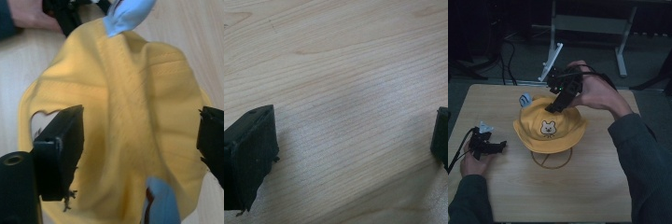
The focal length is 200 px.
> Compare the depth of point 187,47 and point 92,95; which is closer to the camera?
point 92,95
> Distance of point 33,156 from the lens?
about 2.8 inches
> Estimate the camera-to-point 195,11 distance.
about 17.3 inches
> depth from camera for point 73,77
about 5.2 inches
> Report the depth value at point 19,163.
about 2.7 inches
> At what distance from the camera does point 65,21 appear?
about 13.0 inches
